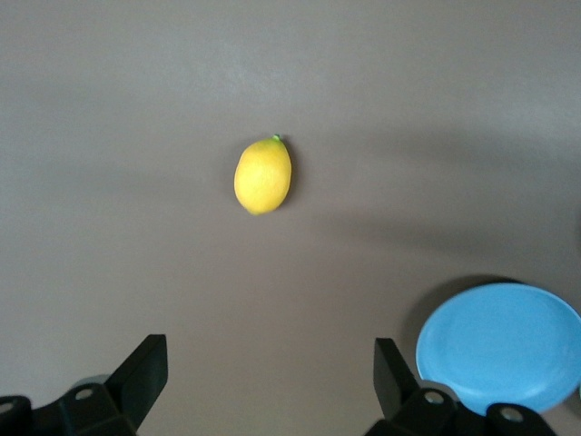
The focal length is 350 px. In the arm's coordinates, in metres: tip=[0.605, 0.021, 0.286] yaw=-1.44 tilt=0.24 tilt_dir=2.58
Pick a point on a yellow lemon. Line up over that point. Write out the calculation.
Yellow lemon: at (262, 175)
Spot straight below the gripper: (320, 209)
Error right in the image ~ -0.058 m
Error up in the image ~ 0.051 m
Image right, in the arm's axes = (cos(yaw), sin(yaw)) = (cos(-1.44), sin(-1.44)) = (0.130, -0.991)
Image up, in the arm's axes = (-sin(yaw), cos(yaw)) = (0.991, 0.130)
Move = error right * image right + error up * image up = -0.058 * (0.130, -0.991) + 0.051 * (0.991, 0.130) = (0.043, 0.064) m
Goal = tip + move = (0.605, 0.021) + (0.043, 0.064) = (0.648, 0.085) m
Distance to move = sqrt(0.043**2 + 0.064**2) = 0.077 m
Lined up before the move (within 0.02 m)? 0.077 >= 0.02, so no
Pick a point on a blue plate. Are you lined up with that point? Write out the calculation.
Blue plate: at (501, 345)
Spot straight below the gripper: (320, 209)
Error right in the image ~ 0.230 m
Error up in the image ~ -0.173 m
Image right, in the arm's axes = (cos(yaw), sin(yaw)) = (cos(-1.44), sin(-1.44)) = (0.130, -0.991)
Image up, in the arm's axes = (-sin(yaw), cos(yaw)) = (0.991, 0.130)
Move = error right * image right + error up * image up = 0.230 * (0.130, -0.991) + (-0.173) * (0.991, 0.130) = (-0.142, -0.250) m
Goal = tip + move = (0.605, 0.021) + (-0.142, -0.250) = (0.463, -0.229) m
Distance to move = sqrt((-0.142)**2 + (-0.250)**2) = 0.288 m
Lined up (within 0.02 m)? 0.288 >= 0.02, so no
